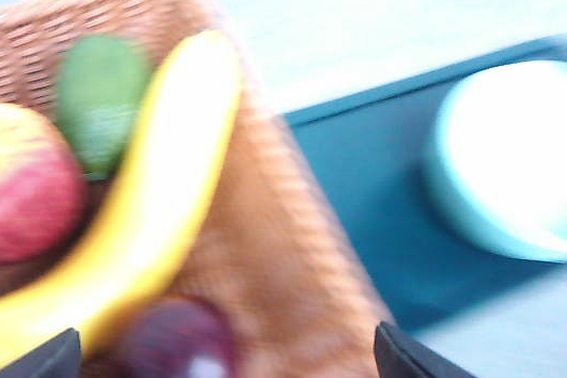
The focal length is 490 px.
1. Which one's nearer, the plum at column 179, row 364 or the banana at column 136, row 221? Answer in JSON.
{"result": "plum"}
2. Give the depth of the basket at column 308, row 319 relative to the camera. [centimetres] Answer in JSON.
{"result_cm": 23.4}
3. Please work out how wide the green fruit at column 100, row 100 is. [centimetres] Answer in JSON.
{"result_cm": 4.3}
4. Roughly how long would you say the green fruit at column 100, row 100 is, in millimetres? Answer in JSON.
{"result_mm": 68}
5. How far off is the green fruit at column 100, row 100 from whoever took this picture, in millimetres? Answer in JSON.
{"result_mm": 248}
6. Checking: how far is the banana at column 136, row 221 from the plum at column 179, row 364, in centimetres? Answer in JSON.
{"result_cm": 7.2}
